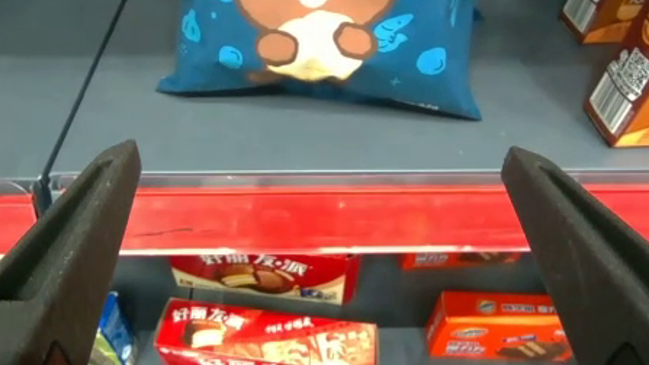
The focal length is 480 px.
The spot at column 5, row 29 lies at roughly 37cm from the camera.
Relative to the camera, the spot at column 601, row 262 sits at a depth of 9cm.
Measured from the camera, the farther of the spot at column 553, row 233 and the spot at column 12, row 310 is the spot at column 553, row 233.
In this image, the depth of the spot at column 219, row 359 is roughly 54cm.
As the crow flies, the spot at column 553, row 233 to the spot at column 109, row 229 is 9cm.
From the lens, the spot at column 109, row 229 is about 10cm away.
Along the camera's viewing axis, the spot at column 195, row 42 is 28cm out.
